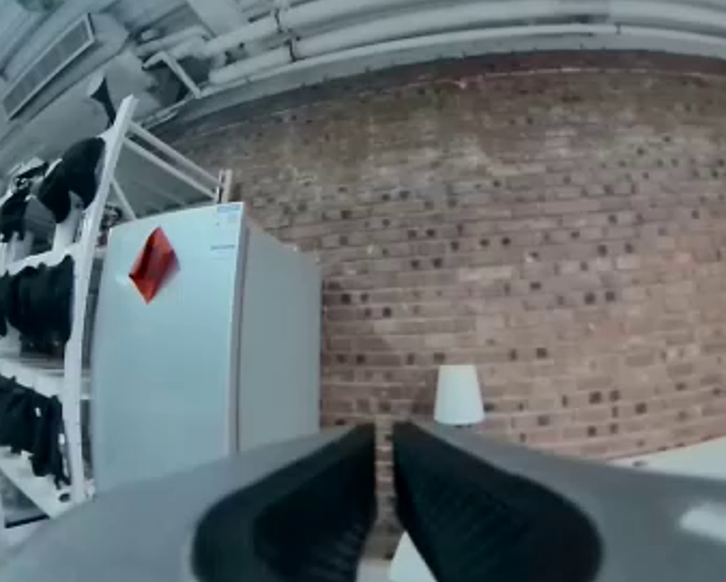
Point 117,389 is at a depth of 750 millimetres.
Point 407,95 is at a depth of 1348 millimetres.
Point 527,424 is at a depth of 1018 millimetres.
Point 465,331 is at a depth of 1127 millimetres.
